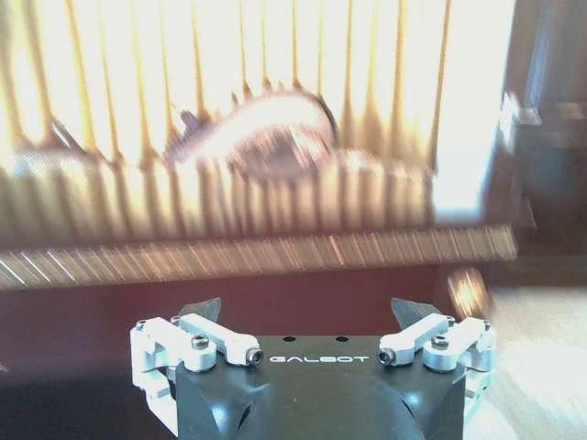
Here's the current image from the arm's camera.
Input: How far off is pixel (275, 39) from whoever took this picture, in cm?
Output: 218.1 cm
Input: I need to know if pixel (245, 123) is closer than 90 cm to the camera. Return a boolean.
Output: False
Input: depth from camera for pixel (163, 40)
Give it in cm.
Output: 215.2 cm
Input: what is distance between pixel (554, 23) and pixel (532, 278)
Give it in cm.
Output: 107.6 cm
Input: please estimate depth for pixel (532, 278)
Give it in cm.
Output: 164.0 cm
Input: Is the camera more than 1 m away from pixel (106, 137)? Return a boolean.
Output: True
